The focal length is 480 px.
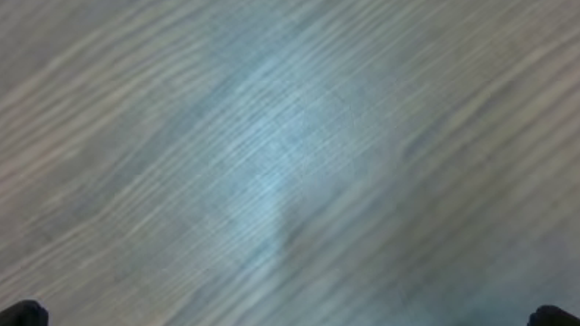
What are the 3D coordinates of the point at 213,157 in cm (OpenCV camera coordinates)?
(-4.4, -0.3, 27.9)

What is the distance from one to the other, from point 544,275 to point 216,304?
0.183 metres

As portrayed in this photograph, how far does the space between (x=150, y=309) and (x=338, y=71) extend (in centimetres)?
17.7

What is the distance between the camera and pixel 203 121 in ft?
0.918

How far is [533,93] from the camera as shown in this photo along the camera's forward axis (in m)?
0.258

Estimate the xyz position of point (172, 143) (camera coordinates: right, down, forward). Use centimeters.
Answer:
(-6.9, -1.2, 28.2)

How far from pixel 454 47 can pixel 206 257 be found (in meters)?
0.185

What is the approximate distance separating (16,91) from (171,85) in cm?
9.9

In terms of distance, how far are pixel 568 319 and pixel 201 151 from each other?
224 mm

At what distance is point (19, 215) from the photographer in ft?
0.962

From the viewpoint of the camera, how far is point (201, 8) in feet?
0.919

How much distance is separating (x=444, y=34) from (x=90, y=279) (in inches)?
9.88

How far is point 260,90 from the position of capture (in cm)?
27.6

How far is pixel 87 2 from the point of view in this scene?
0.289 m

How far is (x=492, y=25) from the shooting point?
0.260 m

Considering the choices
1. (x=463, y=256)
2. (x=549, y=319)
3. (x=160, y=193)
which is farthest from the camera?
(x=160, y=193)

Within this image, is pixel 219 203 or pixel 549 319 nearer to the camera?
pixel 549 319

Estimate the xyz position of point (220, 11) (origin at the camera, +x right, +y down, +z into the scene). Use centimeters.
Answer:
(-4.0, -8.9, 27.9)

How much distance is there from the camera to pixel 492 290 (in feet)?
0.853

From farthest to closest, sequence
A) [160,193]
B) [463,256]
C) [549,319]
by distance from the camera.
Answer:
1. [160,193]
2. [463,256]
3. [549,319]

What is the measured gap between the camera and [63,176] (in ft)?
0.952

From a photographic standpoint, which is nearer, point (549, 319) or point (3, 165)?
point (549, 319)
